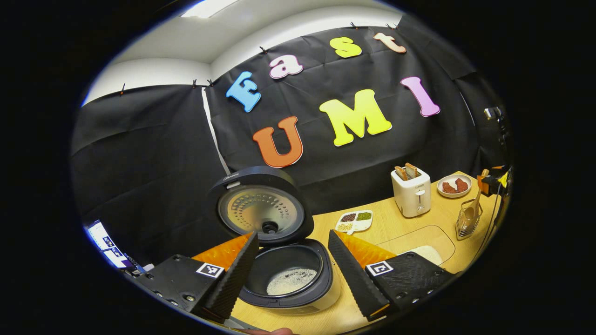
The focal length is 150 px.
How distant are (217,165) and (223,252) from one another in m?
1.02

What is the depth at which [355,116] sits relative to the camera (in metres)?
0.73

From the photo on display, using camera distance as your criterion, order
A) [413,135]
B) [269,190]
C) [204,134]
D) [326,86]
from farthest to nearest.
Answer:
1. [204,134]
2. [326,86]
3. [413,135]
4. [269,190]

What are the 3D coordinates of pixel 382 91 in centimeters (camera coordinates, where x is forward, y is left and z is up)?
(64.3, -49.5, 50.3)

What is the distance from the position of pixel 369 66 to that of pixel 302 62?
435 mm

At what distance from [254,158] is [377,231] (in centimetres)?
82.3

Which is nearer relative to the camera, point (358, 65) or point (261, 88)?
point (358, 65)

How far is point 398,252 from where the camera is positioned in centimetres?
27.5

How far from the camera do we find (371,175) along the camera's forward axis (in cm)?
74.3

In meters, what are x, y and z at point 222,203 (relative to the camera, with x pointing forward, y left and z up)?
(0.286, 0.159, -0.086)

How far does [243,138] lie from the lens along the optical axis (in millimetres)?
938

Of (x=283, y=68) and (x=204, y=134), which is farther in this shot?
(x=204, y=134)

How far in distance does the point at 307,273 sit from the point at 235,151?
36.14 inches

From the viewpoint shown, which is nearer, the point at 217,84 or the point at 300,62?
the point at 300,62

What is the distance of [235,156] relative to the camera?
3.170 ft

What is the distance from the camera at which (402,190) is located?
1.317 ft

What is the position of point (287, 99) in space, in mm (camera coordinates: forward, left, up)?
(819, 56, 482)

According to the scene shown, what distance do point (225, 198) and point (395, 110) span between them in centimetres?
90.0

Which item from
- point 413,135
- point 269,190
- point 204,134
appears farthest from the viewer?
point 204,134

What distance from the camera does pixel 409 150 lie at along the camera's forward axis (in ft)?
2.10

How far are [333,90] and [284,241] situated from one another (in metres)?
0.87

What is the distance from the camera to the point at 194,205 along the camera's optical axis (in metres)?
0.76

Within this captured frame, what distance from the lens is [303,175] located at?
2.770 ft
